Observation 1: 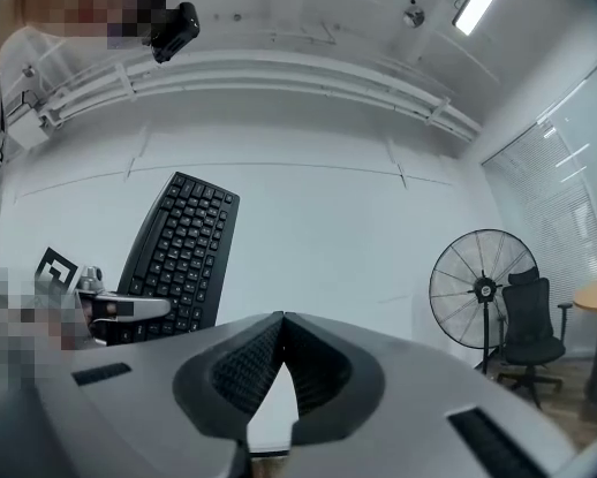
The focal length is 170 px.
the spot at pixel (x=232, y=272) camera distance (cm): 99.1
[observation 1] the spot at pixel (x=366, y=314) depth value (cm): 107.1
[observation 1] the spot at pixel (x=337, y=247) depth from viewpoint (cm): 117.4
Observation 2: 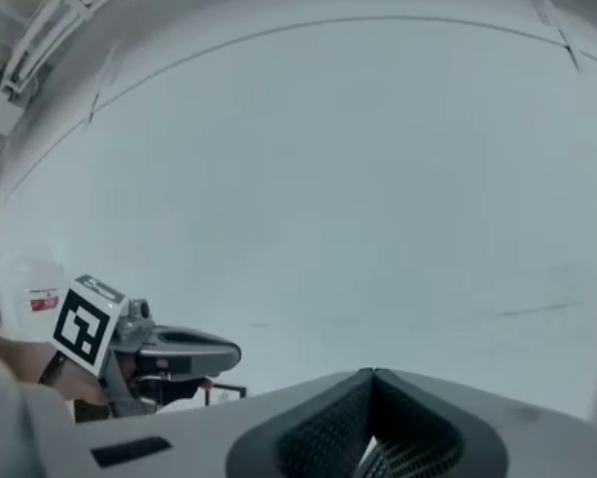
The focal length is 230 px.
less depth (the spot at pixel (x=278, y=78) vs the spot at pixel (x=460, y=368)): spot at pixel (x=460, y=368)
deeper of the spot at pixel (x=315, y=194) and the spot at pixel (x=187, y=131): spot at pixel (x=187, y=131)
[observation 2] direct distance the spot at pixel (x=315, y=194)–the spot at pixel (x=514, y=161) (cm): 60.5
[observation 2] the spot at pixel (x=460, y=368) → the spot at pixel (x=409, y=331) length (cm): 18.5
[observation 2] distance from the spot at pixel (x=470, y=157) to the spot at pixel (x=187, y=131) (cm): 96.0
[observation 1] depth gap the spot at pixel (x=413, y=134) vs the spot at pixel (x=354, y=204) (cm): 52.5
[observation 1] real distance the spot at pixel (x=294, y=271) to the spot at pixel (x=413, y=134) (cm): 227.6
